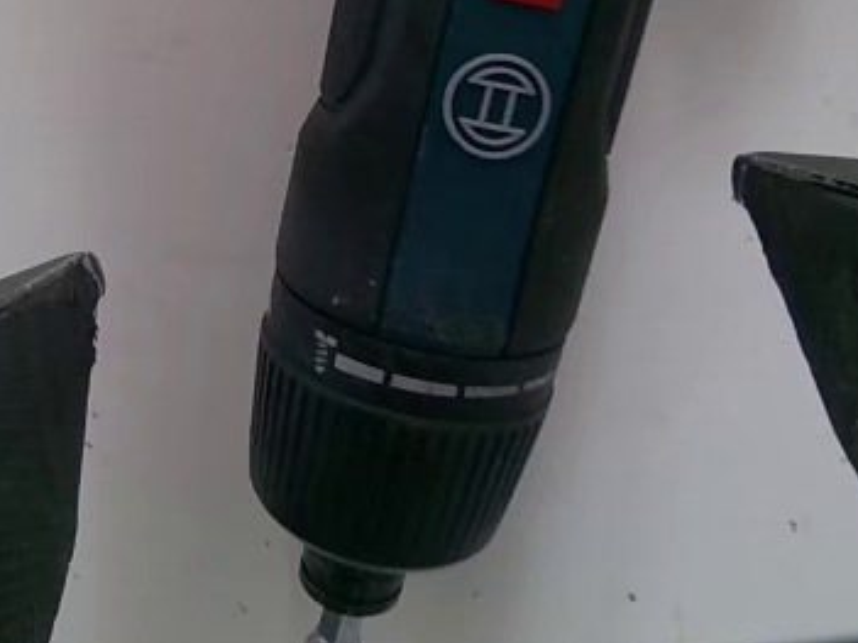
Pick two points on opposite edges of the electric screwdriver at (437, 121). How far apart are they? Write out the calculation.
True size ≈ 3.3 cm
Edges: (320, 89), (606, 168)
Apparent size = √((606 - 320)² + (168 - 89)²) = 297 px
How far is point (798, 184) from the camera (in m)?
0.09
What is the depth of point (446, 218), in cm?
10.4
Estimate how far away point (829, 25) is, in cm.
12.0
